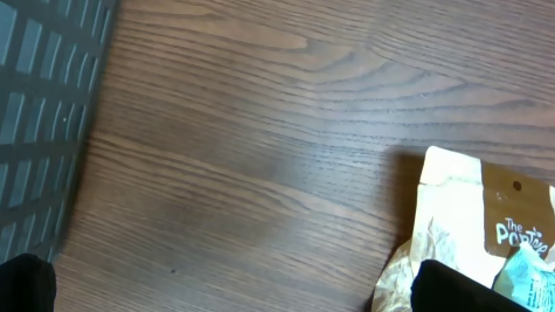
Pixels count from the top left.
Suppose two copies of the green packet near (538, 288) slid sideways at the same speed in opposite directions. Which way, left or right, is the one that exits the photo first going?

right

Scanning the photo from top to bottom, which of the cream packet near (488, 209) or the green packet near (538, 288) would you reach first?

the cream packet

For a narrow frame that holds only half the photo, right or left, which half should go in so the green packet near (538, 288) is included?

right

